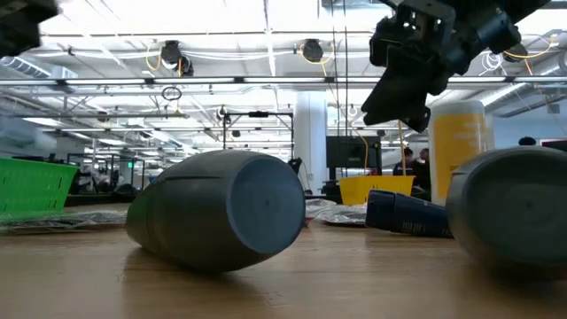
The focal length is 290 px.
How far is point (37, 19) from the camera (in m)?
0.245
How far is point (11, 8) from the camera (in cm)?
27.5
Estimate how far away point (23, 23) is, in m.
0.283
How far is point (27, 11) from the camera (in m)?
0.245
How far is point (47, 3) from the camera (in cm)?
23.2
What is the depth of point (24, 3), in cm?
21.9
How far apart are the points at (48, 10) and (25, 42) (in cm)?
10.1
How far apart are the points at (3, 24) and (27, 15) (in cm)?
5.5
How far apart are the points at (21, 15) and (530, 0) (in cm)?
53.2
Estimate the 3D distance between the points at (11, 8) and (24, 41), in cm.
3.2
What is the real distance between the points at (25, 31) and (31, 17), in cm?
5.9
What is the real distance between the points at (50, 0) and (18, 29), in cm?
8.4
